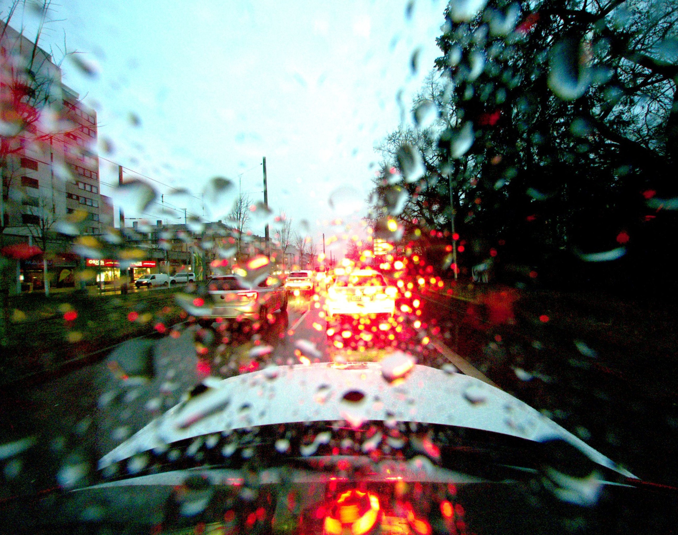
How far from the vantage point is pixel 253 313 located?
635 cm

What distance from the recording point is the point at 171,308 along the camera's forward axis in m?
9.72

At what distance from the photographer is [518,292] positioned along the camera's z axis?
6769 mm

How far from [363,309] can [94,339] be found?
579 centimetres

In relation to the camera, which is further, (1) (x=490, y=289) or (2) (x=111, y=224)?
(2) (x=111, y=224)

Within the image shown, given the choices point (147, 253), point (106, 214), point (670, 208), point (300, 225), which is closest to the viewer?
point (670, 208)

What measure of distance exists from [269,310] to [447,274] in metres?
12.0

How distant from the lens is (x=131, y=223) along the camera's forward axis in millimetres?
31264

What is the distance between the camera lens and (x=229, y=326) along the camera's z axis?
6171mm

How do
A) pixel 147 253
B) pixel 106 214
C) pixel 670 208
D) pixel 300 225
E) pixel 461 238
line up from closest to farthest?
1. pixel 670 208
2. pixel 461 238
3. pixel 300 225
4. pixel 147 253
5. pixel 106 214

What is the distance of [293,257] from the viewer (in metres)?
15.9

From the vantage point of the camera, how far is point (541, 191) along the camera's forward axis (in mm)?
6787

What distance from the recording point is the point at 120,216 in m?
19.4

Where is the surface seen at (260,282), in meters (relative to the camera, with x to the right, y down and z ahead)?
(-2.20, 0.43, 6.74)

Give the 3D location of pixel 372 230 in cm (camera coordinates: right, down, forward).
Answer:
(408, -492, 3585)

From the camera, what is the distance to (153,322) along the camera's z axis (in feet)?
22.7

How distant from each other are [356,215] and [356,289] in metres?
30.4

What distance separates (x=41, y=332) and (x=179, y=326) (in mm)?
3145

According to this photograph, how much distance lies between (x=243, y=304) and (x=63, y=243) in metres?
42.7

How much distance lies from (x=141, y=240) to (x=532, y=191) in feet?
126

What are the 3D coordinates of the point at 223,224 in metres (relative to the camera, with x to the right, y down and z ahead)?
(-6.51, -2.25, 13.76)

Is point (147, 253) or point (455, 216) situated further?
point (147, 253)

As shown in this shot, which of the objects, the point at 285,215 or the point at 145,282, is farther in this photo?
the point at 145,282
